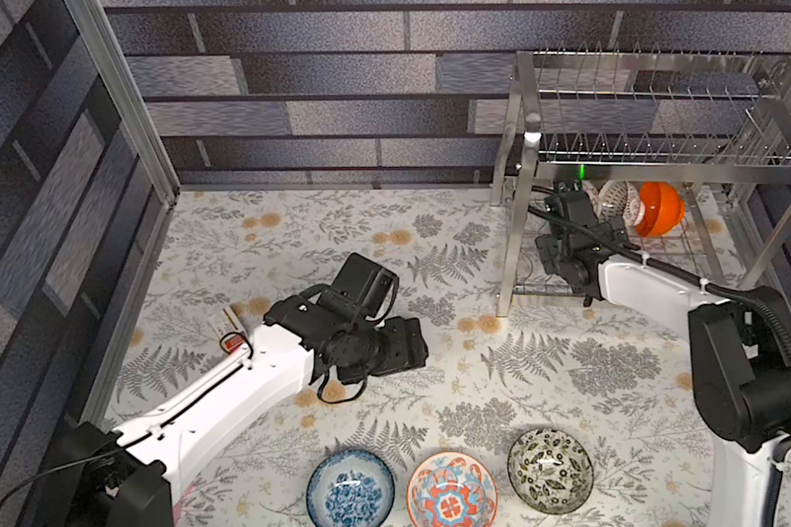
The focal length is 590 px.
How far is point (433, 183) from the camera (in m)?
1.27
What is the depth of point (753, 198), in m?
1.27
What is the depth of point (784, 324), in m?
0.56
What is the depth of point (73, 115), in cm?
94.7
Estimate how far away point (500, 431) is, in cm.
91.4
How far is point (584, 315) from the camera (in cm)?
104.2
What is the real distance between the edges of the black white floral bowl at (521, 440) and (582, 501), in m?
0.11
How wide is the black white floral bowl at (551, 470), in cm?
12.2
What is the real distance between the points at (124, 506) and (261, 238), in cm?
77.2
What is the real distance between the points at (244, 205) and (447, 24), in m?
0.54
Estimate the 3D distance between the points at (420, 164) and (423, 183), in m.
0.05
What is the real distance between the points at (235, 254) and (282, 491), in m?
0.46
